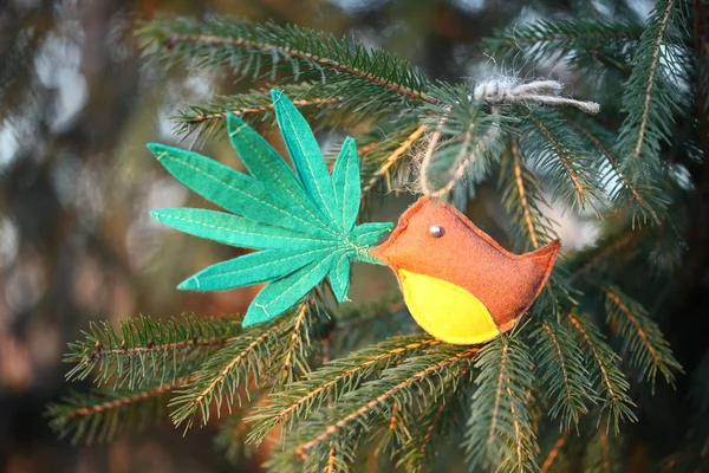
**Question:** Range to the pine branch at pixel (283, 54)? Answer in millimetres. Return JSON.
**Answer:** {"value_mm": 476}

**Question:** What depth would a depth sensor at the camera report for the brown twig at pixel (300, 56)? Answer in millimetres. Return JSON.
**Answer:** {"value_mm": 477}

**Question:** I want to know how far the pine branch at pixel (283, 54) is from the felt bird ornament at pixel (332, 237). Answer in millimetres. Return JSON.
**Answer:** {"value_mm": 96}

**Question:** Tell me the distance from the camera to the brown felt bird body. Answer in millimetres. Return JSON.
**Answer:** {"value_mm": 467}

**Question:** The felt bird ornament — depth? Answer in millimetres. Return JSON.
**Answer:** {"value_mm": 489}

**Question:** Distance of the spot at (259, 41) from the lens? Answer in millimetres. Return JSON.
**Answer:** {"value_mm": 471}

